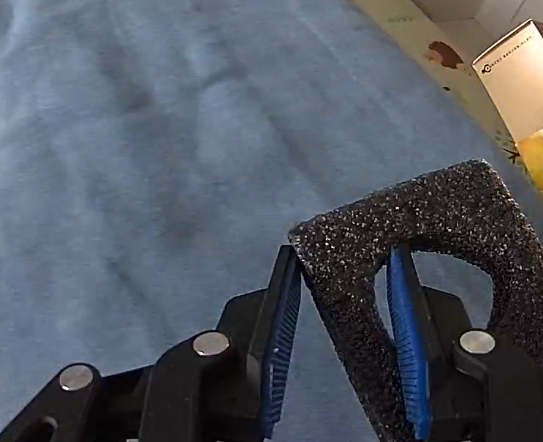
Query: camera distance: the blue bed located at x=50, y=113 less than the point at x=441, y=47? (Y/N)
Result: Y.
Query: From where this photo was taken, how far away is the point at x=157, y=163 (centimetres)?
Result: 18.3 centimetres.
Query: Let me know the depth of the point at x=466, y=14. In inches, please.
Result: 52.0 inches.
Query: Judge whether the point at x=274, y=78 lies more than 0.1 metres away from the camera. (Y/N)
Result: Y.
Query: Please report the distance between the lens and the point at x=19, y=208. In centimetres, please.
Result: 15.7 centimetres.
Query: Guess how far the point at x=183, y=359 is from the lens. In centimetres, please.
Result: 8.2 centimetres.
